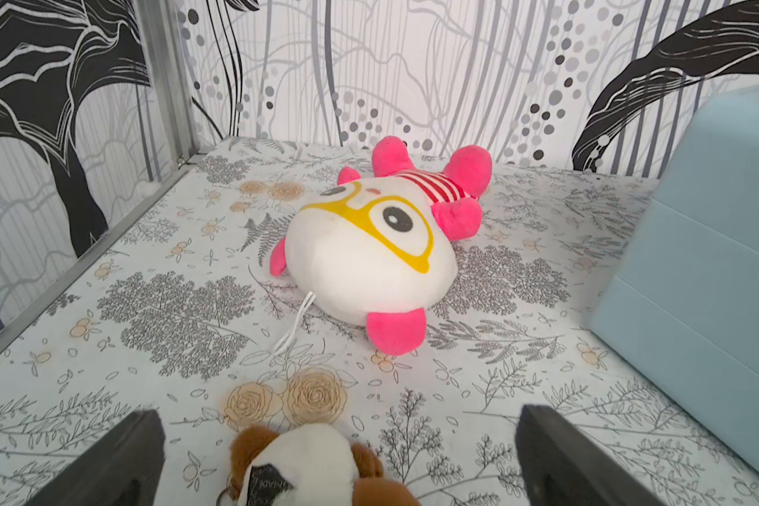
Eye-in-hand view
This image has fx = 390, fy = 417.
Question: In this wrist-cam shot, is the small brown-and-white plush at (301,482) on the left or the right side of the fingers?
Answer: left

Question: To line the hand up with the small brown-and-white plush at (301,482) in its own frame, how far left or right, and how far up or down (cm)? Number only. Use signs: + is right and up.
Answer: (-1.5, -9.3)

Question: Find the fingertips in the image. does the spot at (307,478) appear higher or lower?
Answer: Lower.

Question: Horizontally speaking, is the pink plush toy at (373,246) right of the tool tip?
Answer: Yep.

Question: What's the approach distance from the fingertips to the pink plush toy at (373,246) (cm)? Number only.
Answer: 14.8

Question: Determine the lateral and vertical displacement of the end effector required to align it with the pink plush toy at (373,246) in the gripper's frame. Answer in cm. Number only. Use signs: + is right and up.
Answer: (2.6, -4.7)

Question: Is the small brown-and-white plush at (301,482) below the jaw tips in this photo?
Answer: Yep.

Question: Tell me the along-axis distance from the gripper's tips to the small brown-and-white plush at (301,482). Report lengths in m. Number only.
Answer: 0.039

